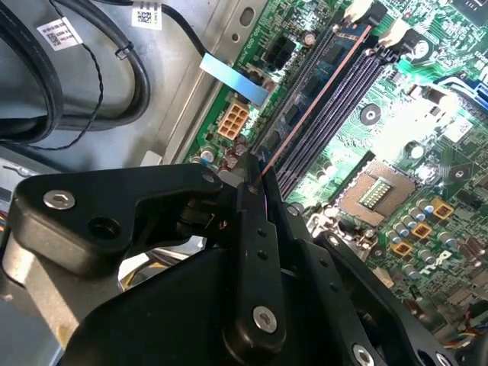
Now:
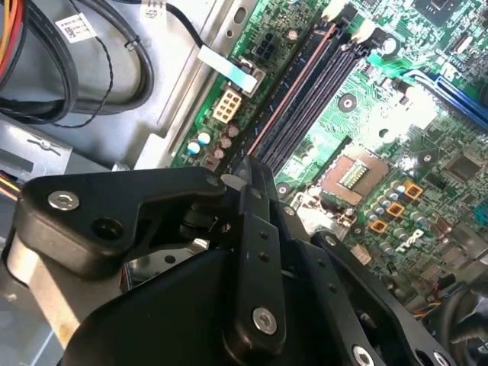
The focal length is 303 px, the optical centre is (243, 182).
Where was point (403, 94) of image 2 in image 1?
[435, 104]
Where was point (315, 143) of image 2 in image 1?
[332, 160]
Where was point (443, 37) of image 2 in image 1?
[484, 38]
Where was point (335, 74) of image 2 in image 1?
[358, 82]
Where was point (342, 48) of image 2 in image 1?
[366, 53]
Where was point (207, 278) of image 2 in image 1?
on the gripper
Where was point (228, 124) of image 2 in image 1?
[234, 141]
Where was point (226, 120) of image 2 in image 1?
[232, 137]
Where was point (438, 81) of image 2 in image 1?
[478, 89]
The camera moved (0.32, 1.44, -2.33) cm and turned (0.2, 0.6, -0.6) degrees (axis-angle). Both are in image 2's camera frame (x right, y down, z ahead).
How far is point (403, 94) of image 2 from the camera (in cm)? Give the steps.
Same point in image 1: (435, 104)
Lens distortion: small
Corrected for the turn = (435, 104) rotated by (-0.2, -0.6, 0.6) degrees = (431, 108)
Disparity in x = 431 − 403 = 28 px
Pixels from centre = 431 − 243 = 188 px
Depth = (focal length × move right − pixels from centre × move ahead) / disparity = (303 × 0.32 − 188 × (-2.33)) / 28 = (96.96 − (-438.04)) / 28 = 535 / 28 = 19.1 cm
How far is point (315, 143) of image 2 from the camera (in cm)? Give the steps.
Same point in image 1: (332, 160)
Lens distortion: small
Corrected for the turn = (332, 160) rotated by (-0.2, -0.6, 0.6) degrees = (329, 162)
Disparity in y = 162 − 143 = 19 px
Pixels from centre = 162 − 182 = -20 px
Depth = (focal length × move down − pixels from centre × move ahead) / disparity = (303 × 1.44 − (-20) × (-2.33)) / 19 = (436.32 − 46.6) / 19 = 389.72 / 19 = 20.5 cm
